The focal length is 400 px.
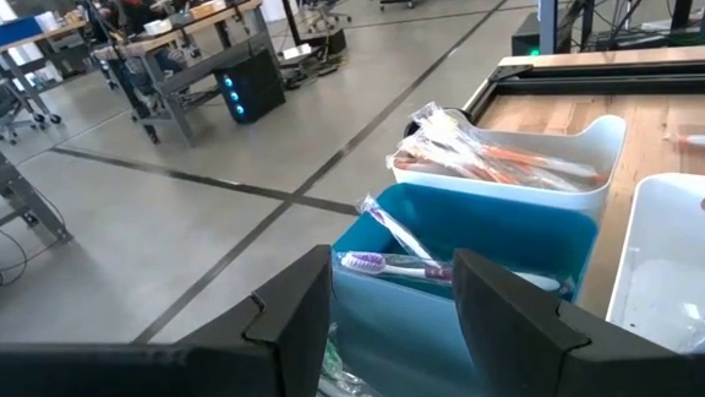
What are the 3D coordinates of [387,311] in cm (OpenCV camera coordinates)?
(2.5, 8.1, 28.3)

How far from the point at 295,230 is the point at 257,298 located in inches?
77.09

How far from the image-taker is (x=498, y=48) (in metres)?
3.463

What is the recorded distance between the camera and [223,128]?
3.541 meters

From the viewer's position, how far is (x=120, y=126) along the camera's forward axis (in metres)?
4.317

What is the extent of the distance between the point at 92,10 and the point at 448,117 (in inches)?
143.25

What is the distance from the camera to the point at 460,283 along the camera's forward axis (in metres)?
0.096

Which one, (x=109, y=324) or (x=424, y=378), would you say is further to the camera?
(x=109, y=324)

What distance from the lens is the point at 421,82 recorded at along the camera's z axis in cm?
325.0

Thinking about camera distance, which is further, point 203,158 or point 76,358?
point 203,158

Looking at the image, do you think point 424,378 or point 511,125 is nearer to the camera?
point 424,378

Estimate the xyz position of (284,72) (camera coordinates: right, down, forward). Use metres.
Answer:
(-0.691, -1.281, 4.069)

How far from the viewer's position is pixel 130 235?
2392 mm

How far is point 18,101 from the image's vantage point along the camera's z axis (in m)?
4.776

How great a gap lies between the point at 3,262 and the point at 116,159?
129.9cm

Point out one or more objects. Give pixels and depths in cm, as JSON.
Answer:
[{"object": "purple toothbrush", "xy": [386, 265], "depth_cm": 30.0}, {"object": "blue bin", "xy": [491, 229], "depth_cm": 35.2}]

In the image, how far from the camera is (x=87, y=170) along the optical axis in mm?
3483

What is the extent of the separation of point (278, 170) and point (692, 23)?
8.045 ft
